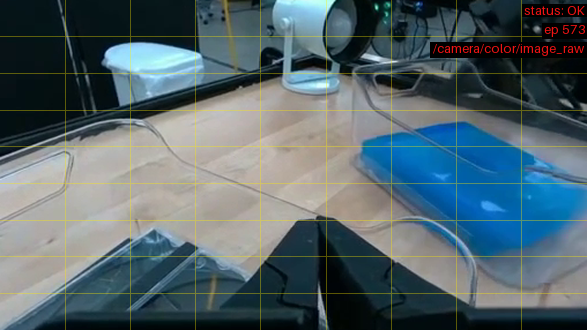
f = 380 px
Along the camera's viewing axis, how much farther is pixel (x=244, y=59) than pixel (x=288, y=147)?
Around 295 centimeters.

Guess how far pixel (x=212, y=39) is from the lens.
Around 384 centimeters.

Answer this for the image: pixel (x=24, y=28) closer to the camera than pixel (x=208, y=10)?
Yes.

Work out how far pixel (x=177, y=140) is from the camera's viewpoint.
Around 49 centimeters.

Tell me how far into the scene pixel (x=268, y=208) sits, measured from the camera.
Around 37 centimeters.

